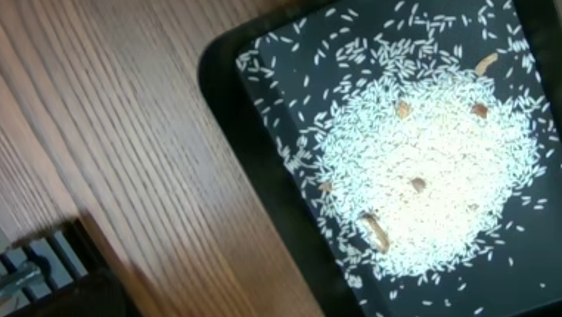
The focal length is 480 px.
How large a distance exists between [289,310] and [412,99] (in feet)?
0.602

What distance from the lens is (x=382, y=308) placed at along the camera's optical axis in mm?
346

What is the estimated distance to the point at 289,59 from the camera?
291 millimetres

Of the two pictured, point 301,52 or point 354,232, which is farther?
point 354,232

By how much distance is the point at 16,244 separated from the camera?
0.380m

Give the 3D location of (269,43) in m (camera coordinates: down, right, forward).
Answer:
(-0.070, -0.006, 0.290)

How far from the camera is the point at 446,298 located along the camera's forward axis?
332mm

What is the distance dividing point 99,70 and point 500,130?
0.840ft

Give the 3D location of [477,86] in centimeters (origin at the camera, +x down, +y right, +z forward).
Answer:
(-4.3, 11.8, 27.3)

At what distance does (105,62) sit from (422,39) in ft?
0.653

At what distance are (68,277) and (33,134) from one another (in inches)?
4.06

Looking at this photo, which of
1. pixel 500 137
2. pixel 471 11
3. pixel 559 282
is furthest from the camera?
pixel 559 282

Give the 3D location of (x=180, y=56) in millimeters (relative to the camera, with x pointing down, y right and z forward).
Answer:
(-64, -61, 308)

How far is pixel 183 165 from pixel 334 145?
104 millimetres

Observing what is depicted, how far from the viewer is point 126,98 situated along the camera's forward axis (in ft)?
1.069

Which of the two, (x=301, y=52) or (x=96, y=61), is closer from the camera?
(x=301, y=52)

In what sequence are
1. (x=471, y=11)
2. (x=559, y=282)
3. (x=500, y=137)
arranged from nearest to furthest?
1. (x=471, y=11)
2. (x=500, y=137)
3. (x=559, y=282)

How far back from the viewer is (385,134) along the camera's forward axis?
0.967 ft

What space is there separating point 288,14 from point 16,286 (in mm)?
267

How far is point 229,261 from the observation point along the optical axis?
1.176 ft

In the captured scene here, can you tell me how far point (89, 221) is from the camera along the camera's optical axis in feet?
1.204

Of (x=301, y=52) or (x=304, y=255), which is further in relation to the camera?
(x=304, y=255)

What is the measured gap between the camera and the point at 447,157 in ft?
0.957
